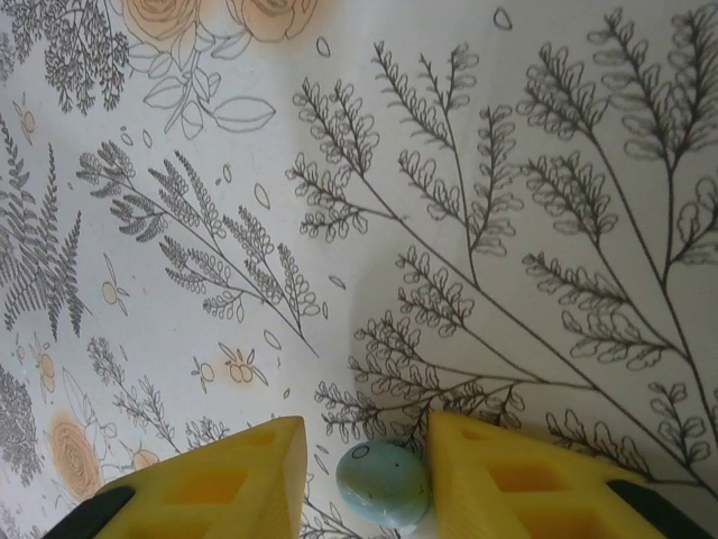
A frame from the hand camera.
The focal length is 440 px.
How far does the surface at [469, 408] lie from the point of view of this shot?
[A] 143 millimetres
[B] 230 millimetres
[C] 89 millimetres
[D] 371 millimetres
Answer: [C] 89 millimetres
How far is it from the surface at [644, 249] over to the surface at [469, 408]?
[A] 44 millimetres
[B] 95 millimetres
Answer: [A] 44 millimetres
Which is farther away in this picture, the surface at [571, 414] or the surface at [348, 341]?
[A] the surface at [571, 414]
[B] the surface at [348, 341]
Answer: [B] the surface at [348, 341]
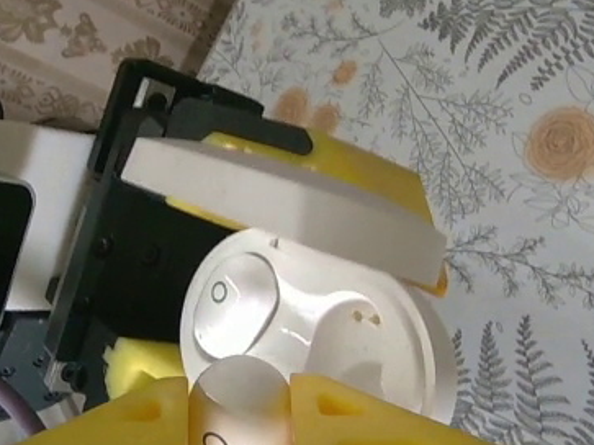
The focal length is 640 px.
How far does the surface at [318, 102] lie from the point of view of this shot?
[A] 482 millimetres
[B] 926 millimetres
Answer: [A] 482 millimetres
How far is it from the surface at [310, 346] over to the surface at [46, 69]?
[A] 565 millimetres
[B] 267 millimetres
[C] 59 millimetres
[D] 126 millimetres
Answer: [A] 565 millimetres
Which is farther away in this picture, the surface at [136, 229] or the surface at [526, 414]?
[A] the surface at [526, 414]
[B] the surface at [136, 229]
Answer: [A] the surface at [526, 414]
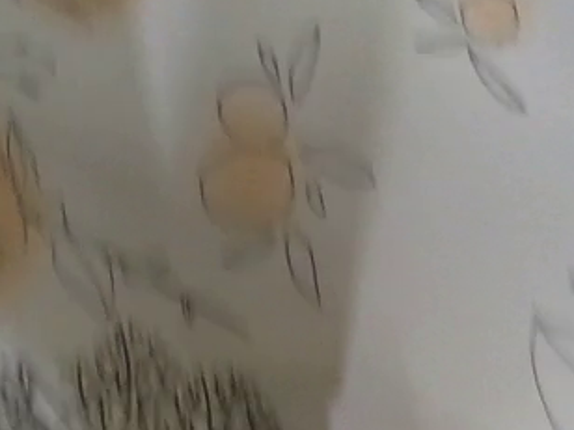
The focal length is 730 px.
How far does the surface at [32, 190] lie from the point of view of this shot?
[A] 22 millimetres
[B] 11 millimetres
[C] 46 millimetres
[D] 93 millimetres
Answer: [D] 93 millimetres
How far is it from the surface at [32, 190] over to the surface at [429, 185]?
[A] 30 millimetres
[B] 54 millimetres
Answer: [B] 54 millimetres
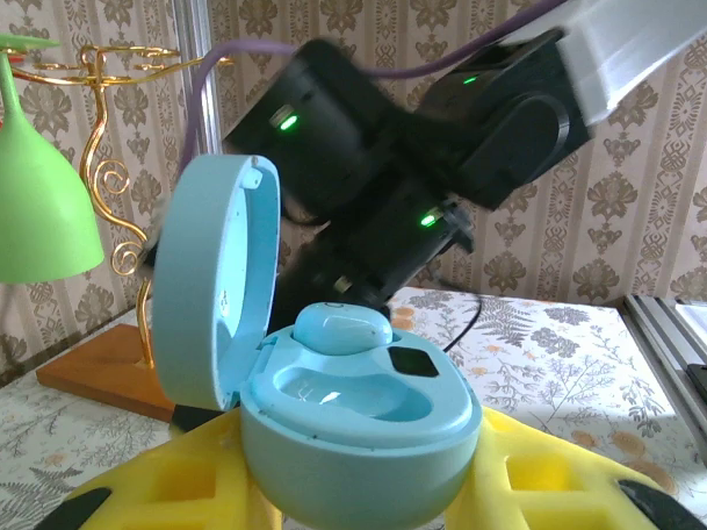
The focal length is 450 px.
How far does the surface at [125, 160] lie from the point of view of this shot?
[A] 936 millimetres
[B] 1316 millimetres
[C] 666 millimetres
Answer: [C] 666 millimetres
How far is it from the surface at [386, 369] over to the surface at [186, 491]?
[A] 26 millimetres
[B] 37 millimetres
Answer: [B] 37 millimetres
